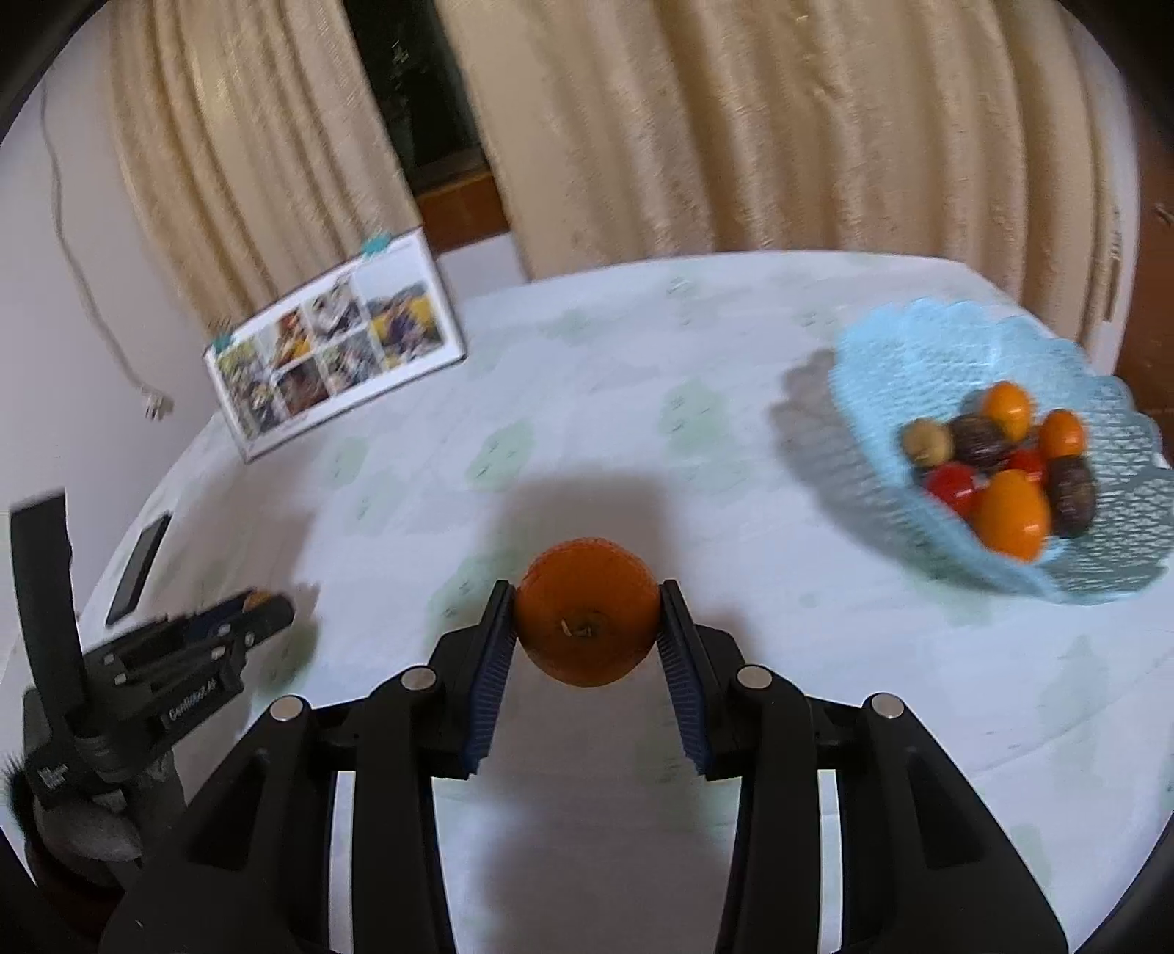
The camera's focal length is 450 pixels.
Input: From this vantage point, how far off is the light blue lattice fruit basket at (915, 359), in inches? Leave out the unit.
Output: 8.2
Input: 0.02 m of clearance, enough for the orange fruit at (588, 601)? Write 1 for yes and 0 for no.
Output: 0
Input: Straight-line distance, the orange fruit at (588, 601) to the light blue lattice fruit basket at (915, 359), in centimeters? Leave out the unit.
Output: 24.5
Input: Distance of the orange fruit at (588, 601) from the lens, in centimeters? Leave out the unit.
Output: 10.1
